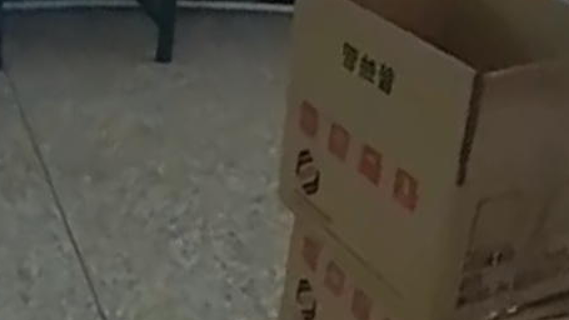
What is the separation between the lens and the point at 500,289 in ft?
3.609

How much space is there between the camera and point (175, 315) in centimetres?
171.4

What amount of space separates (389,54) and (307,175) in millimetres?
271

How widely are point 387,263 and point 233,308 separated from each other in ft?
2.174

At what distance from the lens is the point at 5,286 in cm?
179.4

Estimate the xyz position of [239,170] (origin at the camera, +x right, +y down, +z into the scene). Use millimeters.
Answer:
(-107, 25, 2247)

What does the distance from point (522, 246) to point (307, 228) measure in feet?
1.041

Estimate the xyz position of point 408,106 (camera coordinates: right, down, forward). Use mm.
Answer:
(130, -56, 1010)

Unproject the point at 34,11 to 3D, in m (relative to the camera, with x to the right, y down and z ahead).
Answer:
(-0.711, -0.422, 2.657)

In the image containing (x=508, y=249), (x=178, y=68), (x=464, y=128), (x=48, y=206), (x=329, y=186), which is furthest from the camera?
(x=178, y=68)

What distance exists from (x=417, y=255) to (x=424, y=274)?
0.022 m

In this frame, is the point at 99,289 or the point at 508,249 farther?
the point at 99,289

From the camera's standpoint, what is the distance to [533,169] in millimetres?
1008

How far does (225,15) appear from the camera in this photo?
2.842 metres

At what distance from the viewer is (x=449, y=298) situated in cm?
105.8

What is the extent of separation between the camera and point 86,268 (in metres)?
1.798

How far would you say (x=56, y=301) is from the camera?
1761mm

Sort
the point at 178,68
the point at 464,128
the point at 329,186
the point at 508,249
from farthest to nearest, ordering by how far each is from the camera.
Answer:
the point at 178,68 → the point at 329,186 → the point at 508,249 → the point at 464,128

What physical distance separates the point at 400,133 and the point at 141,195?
1.142m

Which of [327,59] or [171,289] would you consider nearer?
[327,59]

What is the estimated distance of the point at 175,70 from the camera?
262.4 centimetres

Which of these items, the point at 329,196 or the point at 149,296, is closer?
the point at 329,196

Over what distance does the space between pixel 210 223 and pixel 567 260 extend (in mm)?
990
